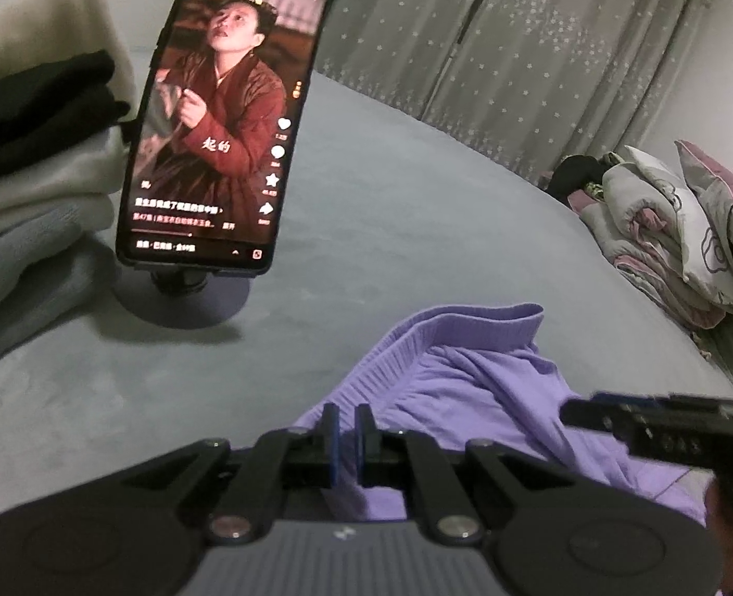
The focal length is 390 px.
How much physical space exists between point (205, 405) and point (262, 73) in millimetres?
153

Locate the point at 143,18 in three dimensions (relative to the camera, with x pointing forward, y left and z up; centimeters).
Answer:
(114.9, 92.9, 123.5)

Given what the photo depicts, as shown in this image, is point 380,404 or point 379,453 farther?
point 380,404

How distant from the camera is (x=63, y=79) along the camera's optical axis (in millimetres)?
112

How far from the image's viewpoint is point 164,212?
148mm

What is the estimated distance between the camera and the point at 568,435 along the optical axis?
0.21 metres

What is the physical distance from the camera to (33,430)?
0.10m

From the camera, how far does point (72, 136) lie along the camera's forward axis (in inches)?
4.74

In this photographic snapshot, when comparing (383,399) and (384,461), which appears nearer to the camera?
(384,461)

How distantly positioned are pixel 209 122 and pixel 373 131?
672 mm

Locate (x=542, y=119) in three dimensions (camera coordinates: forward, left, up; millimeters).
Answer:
(2041, -1090, 1102)

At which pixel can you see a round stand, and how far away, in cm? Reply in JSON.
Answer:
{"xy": [183, 303], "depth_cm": 19.2}

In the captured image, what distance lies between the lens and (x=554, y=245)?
2.298 feet

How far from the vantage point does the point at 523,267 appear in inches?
19.27

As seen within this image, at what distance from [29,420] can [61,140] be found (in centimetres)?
11.6

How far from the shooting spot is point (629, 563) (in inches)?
1.60

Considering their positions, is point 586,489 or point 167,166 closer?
point 586,489

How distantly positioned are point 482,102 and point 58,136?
2.41m
